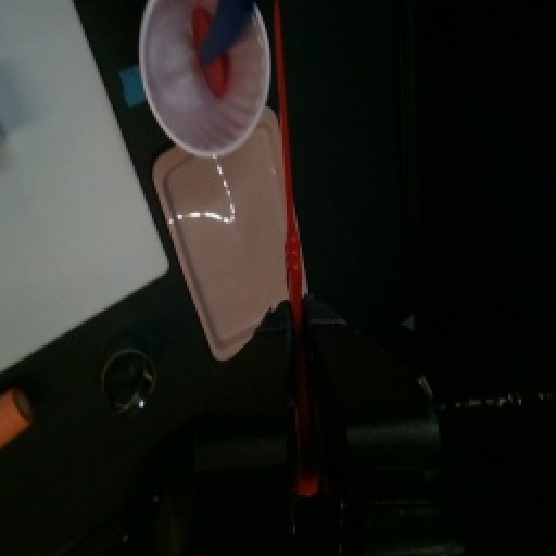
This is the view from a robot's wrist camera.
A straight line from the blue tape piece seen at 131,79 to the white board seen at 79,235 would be 12.7 centimeters long.
